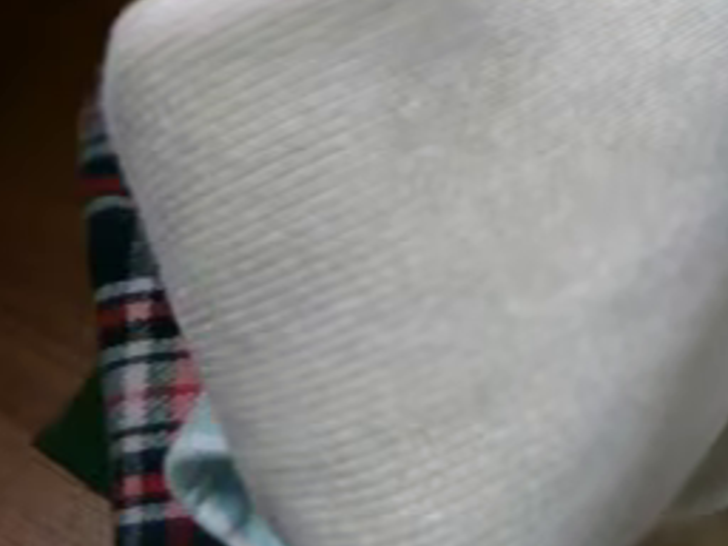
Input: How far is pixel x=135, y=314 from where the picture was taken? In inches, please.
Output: 9.1
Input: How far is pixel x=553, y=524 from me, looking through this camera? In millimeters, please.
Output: 68
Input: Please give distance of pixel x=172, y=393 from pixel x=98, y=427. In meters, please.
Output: 0.082
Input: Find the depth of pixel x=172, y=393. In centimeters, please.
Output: 23.2
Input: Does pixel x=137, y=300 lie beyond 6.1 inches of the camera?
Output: yes
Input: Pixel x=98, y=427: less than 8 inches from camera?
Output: no
